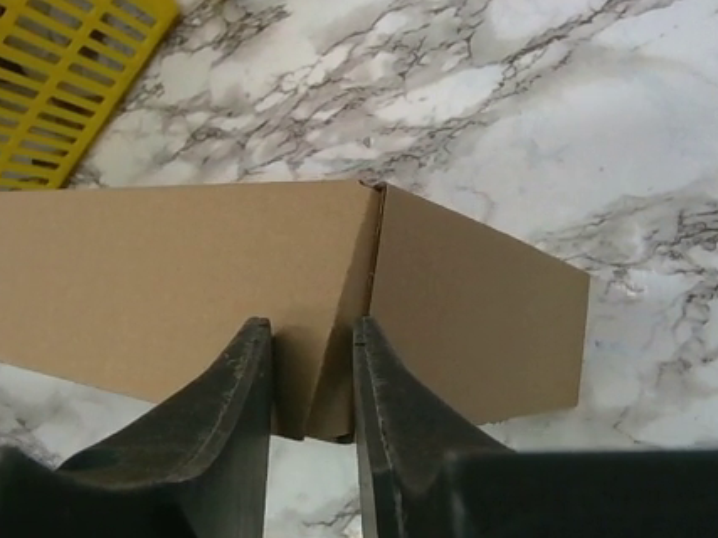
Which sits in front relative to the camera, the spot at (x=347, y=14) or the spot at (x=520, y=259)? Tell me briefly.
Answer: The spot at (x=520, y=259), by the look of it.
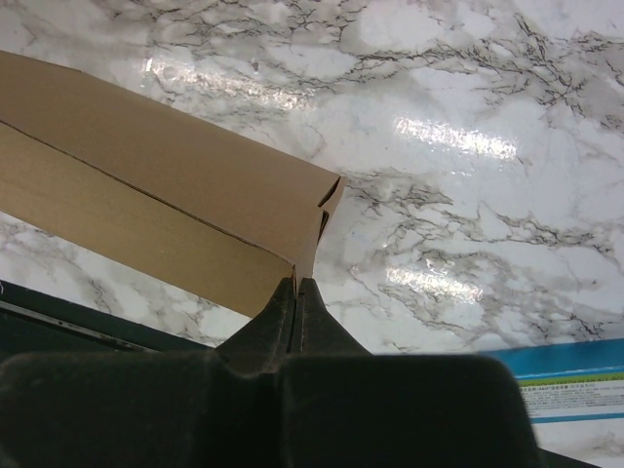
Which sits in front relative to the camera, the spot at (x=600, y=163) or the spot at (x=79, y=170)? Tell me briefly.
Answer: The spot at (x=79, y=170), by the look of it.
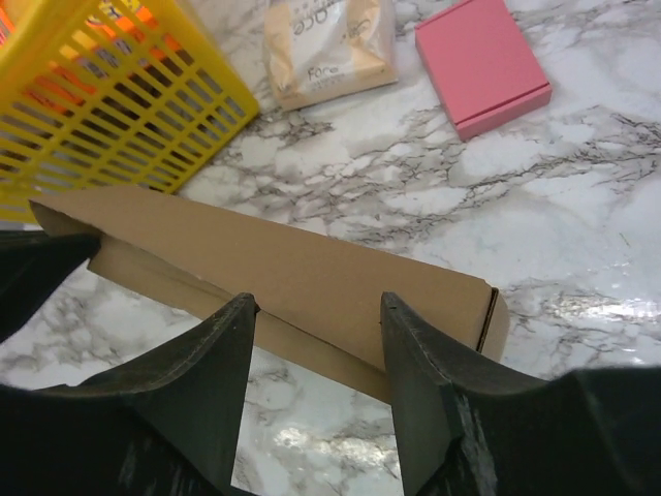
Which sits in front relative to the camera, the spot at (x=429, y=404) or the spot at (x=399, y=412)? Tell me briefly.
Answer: The spot at (x=429, y=404), by the look of it.
